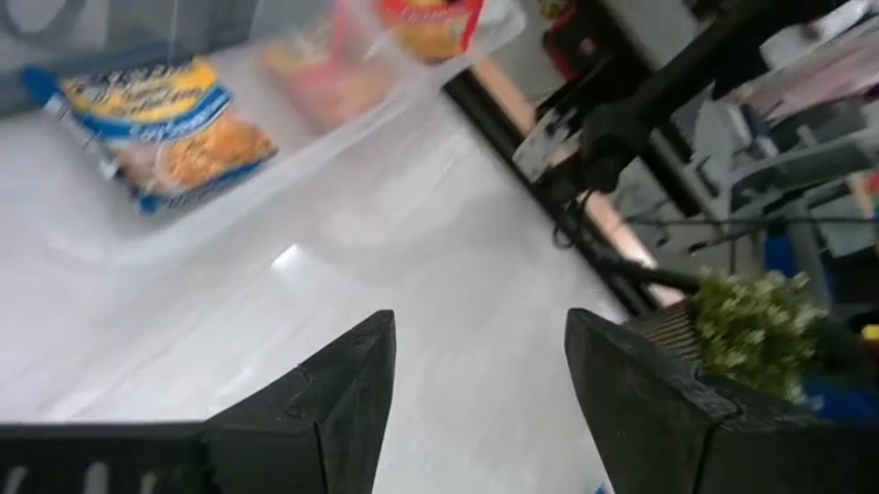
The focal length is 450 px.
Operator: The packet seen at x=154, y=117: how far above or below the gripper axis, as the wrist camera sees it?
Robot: 38 millimetres up.
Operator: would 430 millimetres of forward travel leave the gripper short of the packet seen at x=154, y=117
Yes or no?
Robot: No.
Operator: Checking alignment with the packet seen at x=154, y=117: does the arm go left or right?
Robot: Left.
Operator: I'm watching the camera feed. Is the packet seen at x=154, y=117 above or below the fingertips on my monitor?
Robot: Above.
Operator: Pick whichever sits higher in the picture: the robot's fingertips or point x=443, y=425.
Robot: The robot's fingertips.
